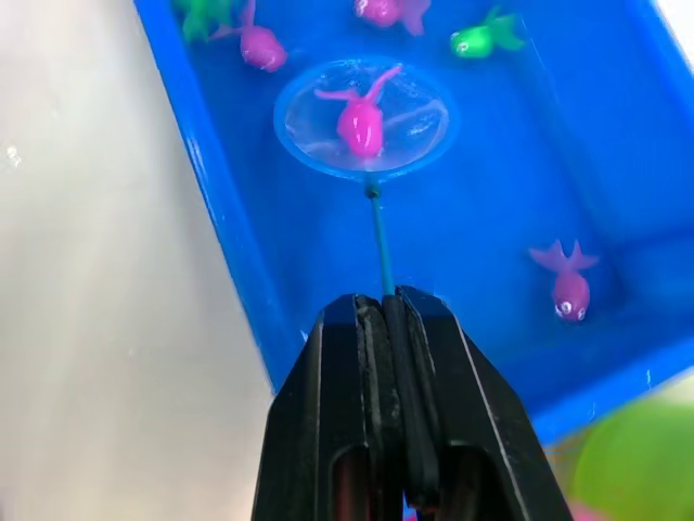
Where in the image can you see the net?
(418, 132)

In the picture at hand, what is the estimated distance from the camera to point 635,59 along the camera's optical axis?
19.0cm

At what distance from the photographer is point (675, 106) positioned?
18.3 cm

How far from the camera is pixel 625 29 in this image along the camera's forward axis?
0.19 meters

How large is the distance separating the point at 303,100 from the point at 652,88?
0.510 feet

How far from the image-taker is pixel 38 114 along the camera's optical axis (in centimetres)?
20.3

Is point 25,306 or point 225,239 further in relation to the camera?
point 25,306

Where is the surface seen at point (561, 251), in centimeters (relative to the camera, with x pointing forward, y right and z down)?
(20.9, 10.6, -0.3)

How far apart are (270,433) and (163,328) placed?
14.4 cm

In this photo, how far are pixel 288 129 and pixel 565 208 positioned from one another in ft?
0.47

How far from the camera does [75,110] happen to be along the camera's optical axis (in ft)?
0.67

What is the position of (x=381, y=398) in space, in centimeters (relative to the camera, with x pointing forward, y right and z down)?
(6.3, 0.5, 2.1)

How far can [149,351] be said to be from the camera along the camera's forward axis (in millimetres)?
184

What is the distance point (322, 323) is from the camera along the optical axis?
0.07 meters

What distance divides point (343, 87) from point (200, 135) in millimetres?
72

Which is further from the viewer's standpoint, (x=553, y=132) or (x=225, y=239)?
(x=553, y=132)

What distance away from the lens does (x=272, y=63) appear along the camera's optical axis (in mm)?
203

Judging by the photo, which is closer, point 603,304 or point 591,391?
point 591,391
